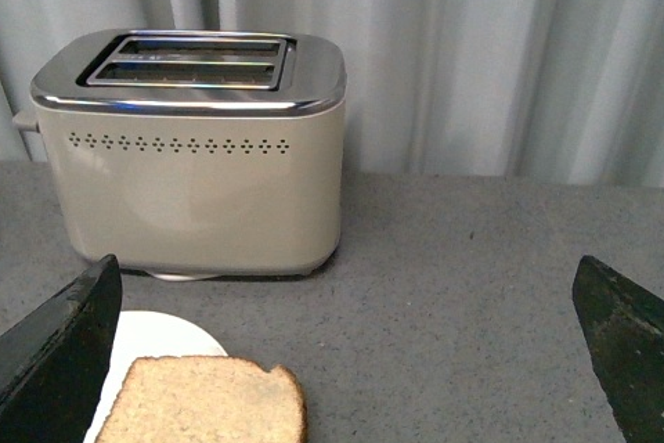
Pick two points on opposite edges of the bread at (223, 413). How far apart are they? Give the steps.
True span ≈ 13.2 cm
Edges: (109, 413), (305, 413)
Span in the image = 305 - 109 = 196 px
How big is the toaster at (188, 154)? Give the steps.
True span ≈ 23.3 cm
Edges: (45, 150), (340, 159)
Span in the image = √((340 - 45)² + (159 - 150)²) = 295 px
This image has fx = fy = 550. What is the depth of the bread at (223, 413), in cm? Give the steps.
Depth = focal length × true span / span in the image = 550 × 13.2 / 196 = 37.0 cm
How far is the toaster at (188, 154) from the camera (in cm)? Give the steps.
Depth = focal length × true span / span in the image = 550 × 23.3 / 295 = 43.4 cm
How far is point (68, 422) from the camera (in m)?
0.081
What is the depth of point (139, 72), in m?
0.445
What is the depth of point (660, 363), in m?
0.078
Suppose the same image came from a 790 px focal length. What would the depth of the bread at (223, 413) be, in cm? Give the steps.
Depth = focal length × true span / span in the image = 790 × 13.2 / 196 = 53.2 cm
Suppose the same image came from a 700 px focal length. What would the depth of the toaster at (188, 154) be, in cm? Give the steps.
Depth = focal length × true span / span in the image = 700 × 23.3 / 295 = 55.3 cm
